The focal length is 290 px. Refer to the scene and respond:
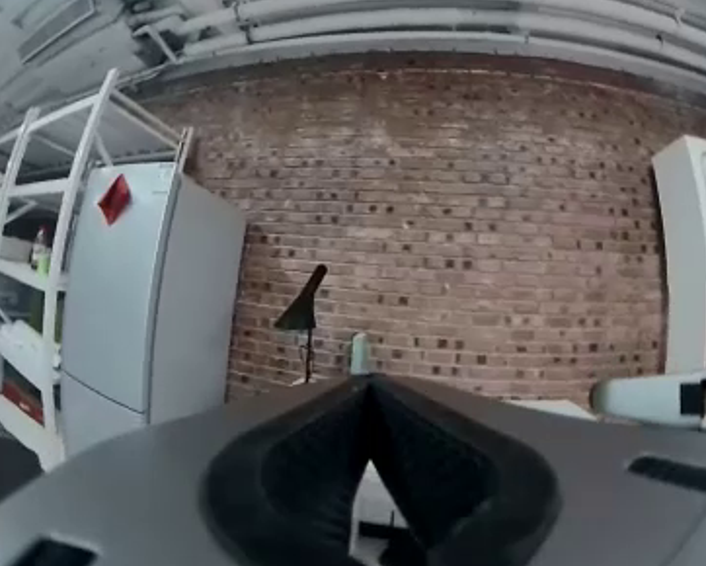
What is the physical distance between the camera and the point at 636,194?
1074 millimetres

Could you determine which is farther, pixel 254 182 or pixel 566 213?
pixel 254 182

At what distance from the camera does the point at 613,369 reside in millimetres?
1082

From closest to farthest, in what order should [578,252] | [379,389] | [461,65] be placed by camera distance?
[379,389]
[578,252]
[461,65]

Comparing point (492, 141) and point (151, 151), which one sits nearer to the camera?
point (492, 141)

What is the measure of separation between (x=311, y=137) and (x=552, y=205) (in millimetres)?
1244

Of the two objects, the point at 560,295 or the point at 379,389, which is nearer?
the point at 379,389

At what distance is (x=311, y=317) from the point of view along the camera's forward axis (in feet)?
3.267

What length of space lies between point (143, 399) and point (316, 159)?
1248 mm

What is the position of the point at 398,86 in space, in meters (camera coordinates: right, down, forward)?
(0.239, -1.025, 1.317)

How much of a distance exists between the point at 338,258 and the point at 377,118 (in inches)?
29.33

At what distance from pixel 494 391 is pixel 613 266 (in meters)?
0.804

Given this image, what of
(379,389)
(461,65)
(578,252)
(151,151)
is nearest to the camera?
(379,389)

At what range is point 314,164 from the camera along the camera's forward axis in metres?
1.376

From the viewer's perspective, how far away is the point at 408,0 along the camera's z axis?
1.091 m

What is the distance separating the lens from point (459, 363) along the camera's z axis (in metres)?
1.218

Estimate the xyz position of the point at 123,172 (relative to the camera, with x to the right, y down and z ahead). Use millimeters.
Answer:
(-845, -372, 870)

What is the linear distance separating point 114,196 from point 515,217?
5.327ft

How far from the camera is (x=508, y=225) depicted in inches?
47.26

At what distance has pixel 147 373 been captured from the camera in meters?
0.855

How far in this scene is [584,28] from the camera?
881mm

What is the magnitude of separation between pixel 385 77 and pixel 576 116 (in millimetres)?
1058

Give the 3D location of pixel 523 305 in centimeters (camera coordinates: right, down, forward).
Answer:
(73.7, 11.5, 117.6)
